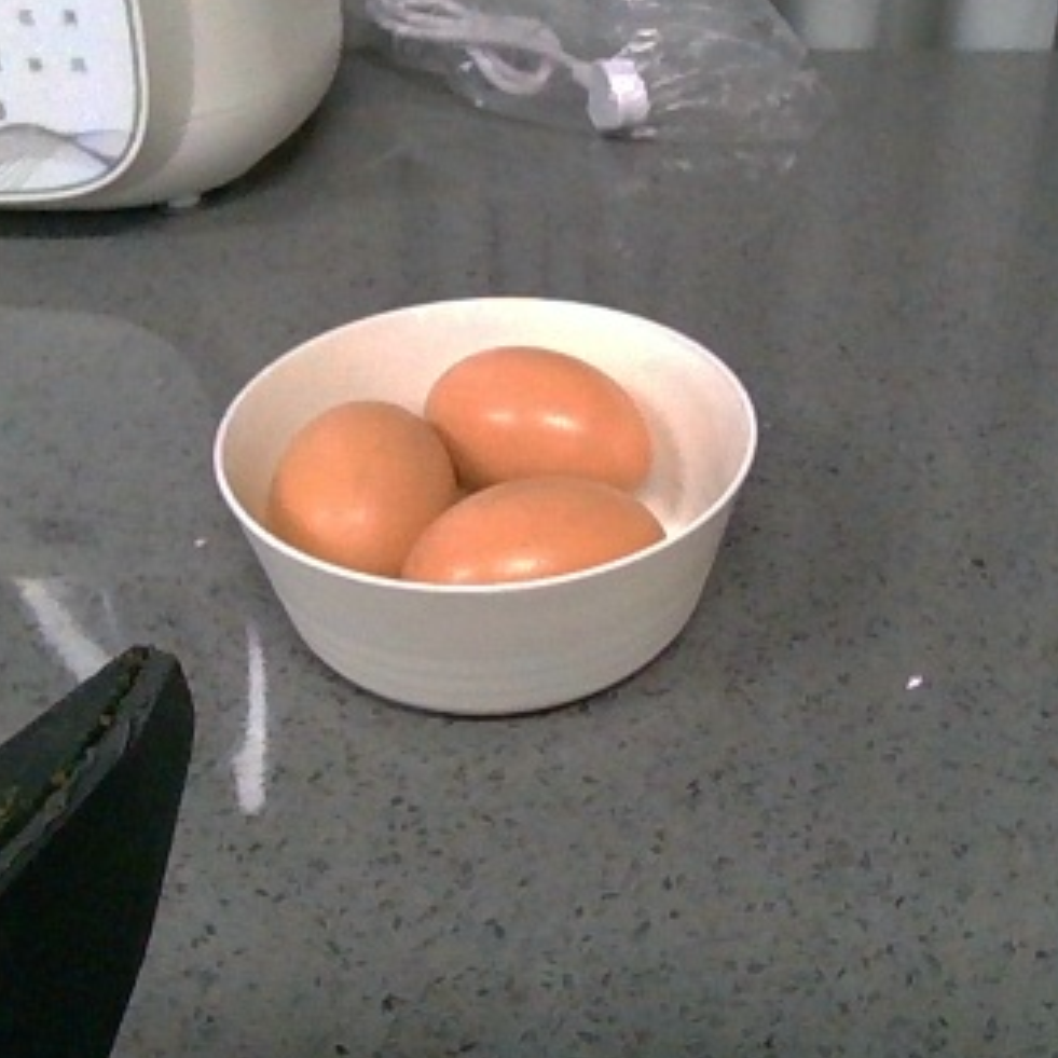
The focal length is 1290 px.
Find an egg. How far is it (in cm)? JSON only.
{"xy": [541, 525], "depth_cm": 26.0}
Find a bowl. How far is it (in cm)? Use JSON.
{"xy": [535, 645], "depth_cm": 25.2}
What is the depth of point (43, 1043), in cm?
8.1
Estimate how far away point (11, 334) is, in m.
0.430
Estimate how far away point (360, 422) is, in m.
0.296
